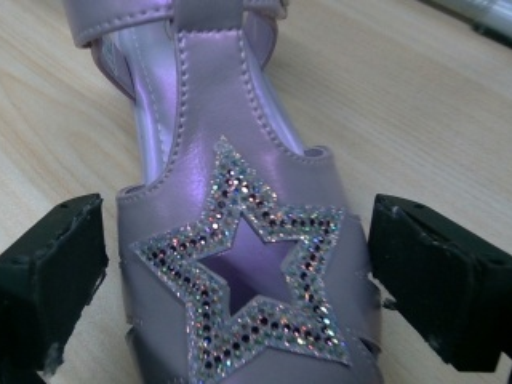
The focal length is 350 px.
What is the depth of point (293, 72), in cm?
14.7
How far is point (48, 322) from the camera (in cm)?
6.3
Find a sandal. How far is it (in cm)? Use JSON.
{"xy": [252, 293], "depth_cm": 7.3}
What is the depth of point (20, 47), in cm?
15.8
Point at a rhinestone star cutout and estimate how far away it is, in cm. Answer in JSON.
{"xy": [292, 327], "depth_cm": 7.0}
